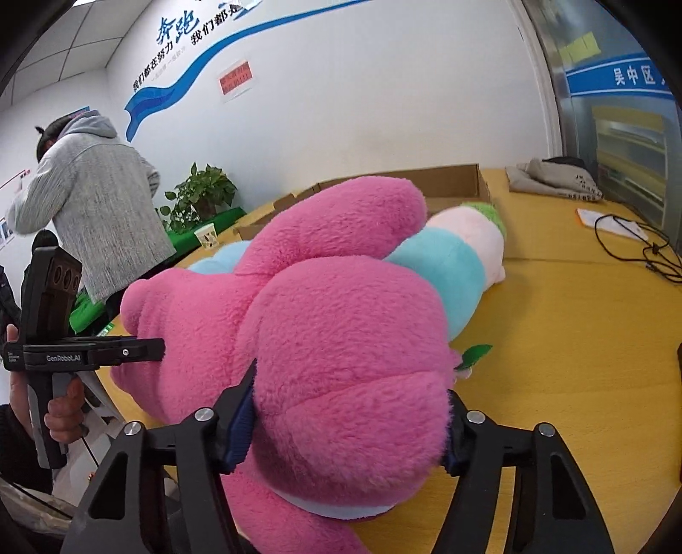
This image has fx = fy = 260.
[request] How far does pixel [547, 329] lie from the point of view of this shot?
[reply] about 191 millimetres
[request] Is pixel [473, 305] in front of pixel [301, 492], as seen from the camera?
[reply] no
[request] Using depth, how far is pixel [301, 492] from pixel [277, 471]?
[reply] about 13 millimetres
